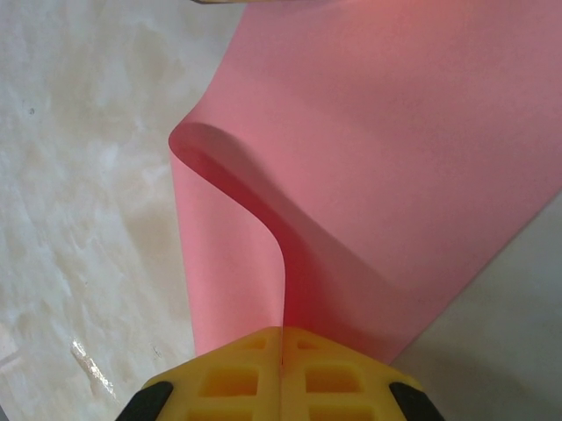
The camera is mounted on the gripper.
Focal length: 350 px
> how much further does the gripper need to advance to be level with the paper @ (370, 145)
0.017 m
> Must the end effector translate rightward to align with the paper?
yes
> Vertically, in the gripper's view, how far is the paper from the jaws' center line?
up: 0.050 m
